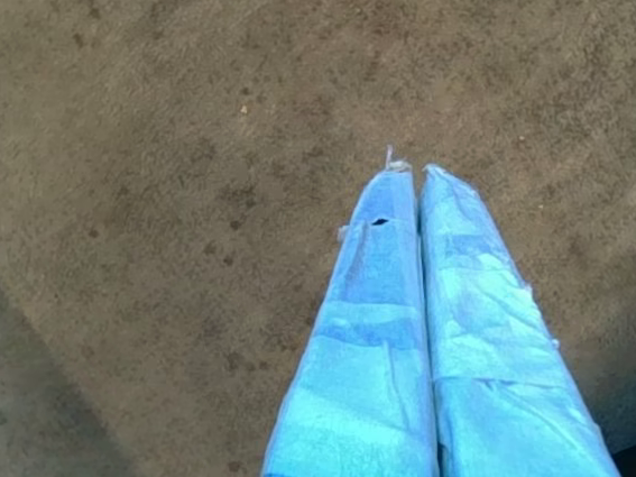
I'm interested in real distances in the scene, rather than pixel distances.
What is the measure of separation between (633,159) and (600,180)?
0.081 ft

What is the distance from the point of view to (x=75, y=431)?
21.87 inches

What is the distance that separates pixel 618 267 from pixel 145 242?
13.00 inches

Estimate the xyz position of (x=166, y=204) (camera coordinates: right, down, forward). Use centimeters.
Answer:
(-10.4, -2.3, 50.5)

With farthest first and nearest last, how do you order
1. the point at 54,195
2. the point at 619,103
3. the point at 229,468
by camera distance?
the point at 229,468 → the point at 54,195 → the point at 619,103

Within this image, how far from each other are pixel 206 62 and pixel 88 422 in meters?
0.28

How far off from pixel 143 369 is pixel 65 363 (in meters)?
0.06

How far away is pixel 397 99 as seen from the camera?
0.48 m

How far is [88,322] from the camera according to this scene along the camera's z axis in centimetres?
53.1

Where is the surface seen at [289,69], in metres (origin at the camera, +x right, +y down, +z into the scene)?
(-0.018, -0.111, 0.476)

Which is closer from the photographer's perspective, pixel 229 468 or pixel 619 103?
pixel 619 103

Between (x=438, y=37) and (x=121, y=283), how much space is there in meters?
0.28

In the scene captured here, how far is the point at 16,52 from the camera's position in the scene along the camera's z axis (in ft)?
1.59

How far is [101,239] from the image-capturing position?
514mm

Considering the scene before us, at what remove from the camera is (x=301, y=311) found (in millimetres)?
522

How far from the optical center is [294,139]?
48.8cm

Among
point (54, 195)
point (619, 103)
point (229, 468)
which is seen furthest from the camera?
point (229, 468)

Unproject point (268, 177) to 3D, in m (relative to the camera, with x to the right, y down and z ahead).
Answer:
(-0.033, -0.041, 0.496)

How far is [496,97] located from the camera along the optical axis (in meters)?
0.47

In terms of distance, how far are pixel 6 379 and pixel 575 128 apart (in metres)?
0.45

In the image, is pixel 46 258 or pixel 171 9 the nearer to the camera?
pixel 171 9

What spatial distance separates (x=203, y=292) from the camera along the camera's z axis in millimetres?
520

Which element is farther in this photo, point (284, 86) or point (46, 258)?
point (46, 258)
